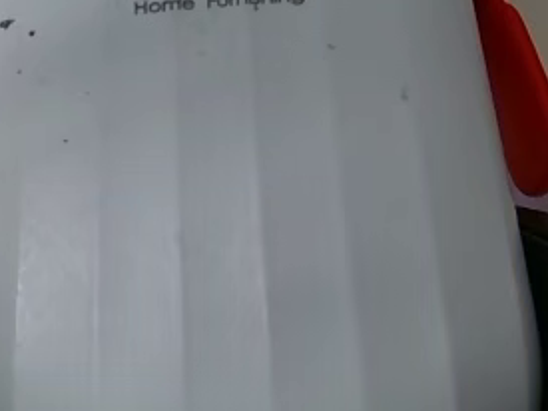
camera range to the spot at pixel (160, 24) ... 8.4 centimetres
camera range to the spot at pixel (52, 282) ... 7.3 centimetres
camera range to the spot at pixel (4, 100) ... 8.3 centimetres
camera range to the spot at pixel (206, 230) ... 7.4 centimetres
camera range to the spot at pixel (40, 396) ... 7.0 centimetres
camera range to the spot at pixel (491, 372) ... 7.4 centimetres
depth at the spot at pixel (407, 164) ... 7.9 centimetres
